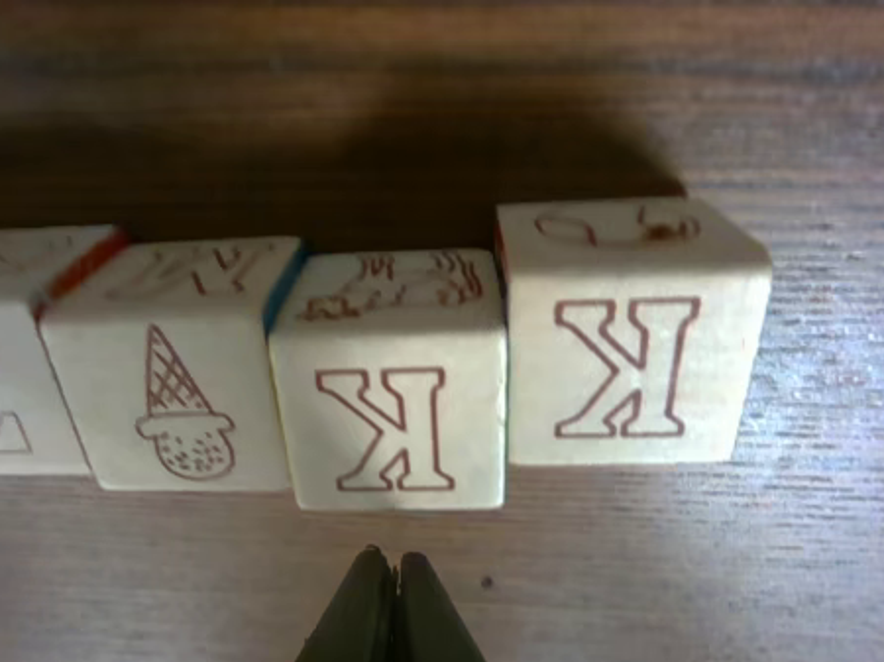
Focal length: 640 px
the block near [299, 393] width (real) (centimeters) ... 3.0
